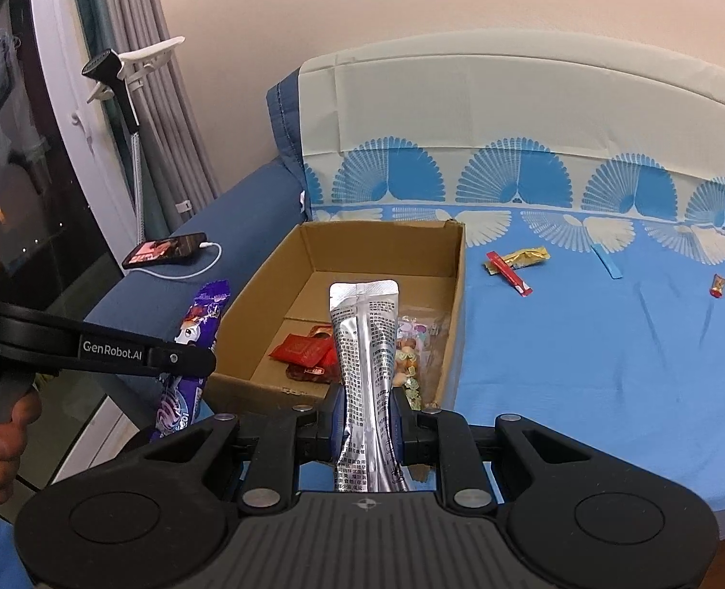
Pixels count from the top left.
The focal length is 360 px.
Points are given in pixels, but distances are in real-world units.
distance the spot at pixel column 164, row 274 to the spot at pixel column 338, row 224: 30 centimeters
sensor-to-spot at pixel column 472, row 483 distance: 6 centimeters
the spot at pixel column 287, row 167 / the spot at pixel column 259, row 371 distance: 55 centimeters
d(the spot at pixel column 199, row 148, the spot at pixel column 171, row 499): 129 centimeters
the spot at pixel column 287, row 167 camera distance: 84 centimeters
measured depth of the spot at pixel column 171, row 499: 5 centimeters
